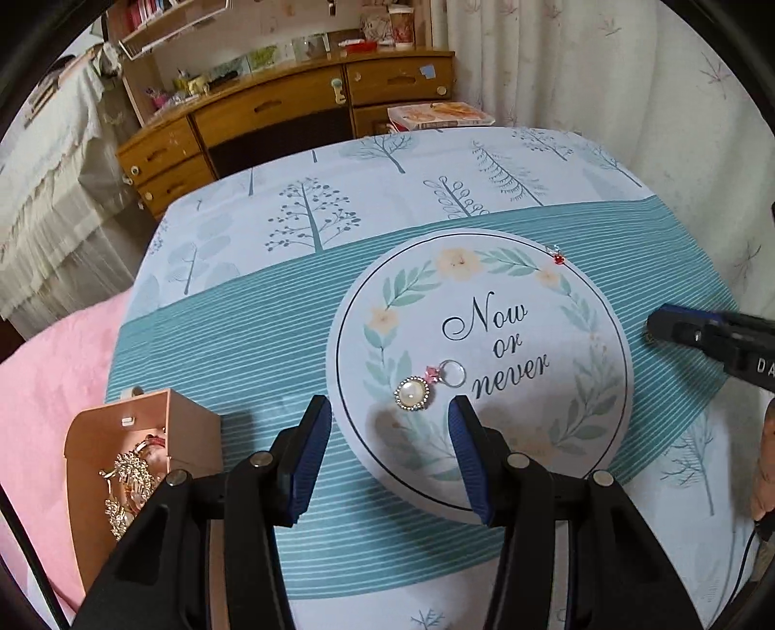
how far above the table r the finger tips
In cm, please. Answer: The drop is 2.9 centimeters.
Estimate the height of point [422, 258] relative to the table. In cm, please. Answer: Its height is 0.0 centimeters.
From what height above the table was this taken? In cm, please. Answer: It's 15.9 centimeters up.
